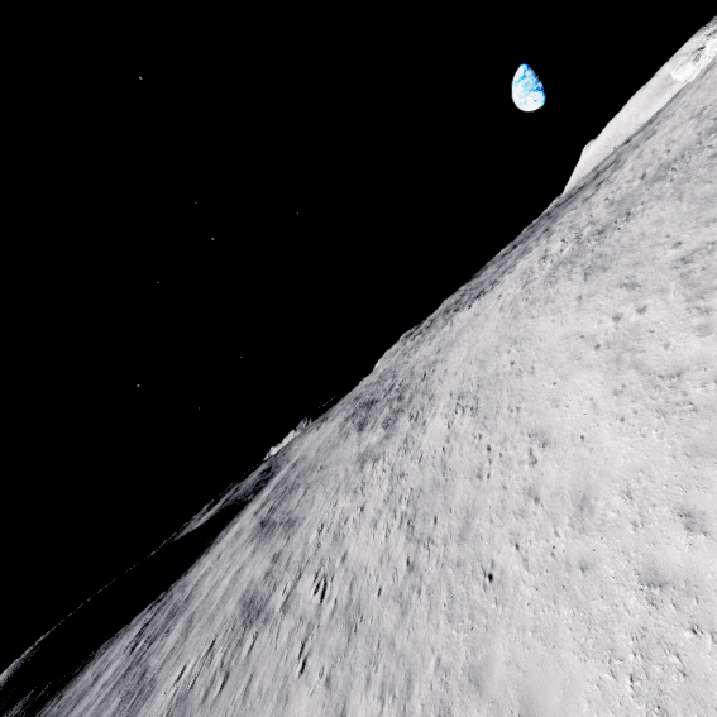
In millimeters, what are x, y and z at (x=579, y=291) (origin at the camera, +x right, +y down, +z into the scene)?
(8492, -2538, 15957)

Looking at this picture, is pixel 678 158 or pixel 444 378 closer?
pixel 678 158

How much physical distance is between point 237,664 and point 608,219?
2787cm

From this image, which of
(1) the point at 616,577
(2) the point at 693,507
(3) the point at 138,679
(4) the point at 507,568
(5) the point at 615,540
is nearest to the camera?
(2) the point at 693,507

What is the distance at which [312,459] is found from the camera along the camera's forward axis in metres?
49.5

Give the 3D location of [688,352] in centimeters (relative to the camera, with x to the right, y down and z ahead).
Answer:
(669, -11, 847)

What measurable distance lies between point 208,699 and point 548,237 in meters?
38.6

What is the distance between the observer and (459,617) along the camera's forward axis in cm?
951

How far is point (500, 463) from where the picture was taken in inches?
492

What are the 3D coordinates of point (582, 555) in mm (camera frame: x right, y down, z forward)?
(4170, 3703, 7602)

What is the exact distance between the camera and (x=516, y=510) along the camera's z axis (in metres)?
10.2

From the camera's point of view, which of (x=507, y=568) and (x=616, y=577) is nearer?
(x=616, y=577)

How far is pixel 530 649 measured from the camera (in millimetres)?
7300

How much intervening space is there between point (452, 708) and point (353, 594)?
7.69m

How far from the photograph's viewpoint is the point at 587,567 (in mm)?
7351

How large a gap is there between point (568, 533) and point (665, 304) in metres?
6.15

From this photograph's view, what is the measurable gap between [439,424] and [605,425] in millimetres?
11201

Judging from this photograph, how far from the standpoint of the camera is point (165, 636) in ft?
116

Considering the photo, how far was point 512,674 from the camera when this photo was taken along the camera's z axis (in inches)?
287

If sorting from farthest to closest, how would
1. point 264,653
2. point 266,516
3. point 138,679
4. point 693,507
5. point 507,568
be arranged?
point 266,516 → point 138,679 → point 264,653 → point 507,568 → point 693,507

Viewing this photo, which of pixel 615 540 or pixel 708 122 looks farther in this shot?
pixel 708 122

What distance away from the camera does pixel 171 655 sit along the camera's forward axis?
29.5 metres

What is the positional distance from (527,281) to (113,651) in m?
62.6
